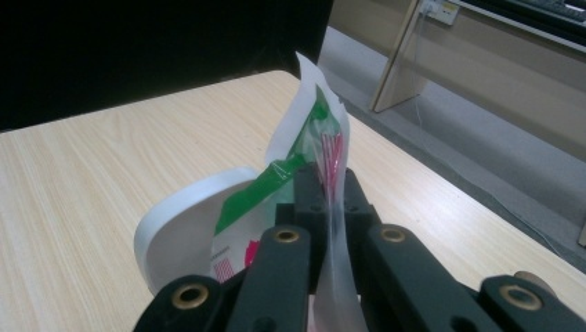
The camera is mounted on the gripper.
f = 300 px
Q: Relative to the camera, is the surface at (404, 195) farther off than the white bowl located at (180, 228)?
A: Yes.
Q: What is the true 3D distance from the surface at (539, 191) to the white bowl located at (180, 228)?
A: 81.1in.
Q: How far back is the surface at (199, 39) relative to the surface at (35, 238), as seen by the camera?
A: 23.1in.
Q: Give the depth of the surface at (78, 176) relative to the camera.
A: 13.5in.
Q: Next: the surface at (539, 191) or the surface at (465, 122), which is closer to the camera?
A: The surface at (539, 191).
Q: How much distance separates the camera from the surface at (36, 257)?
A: 10.7in.
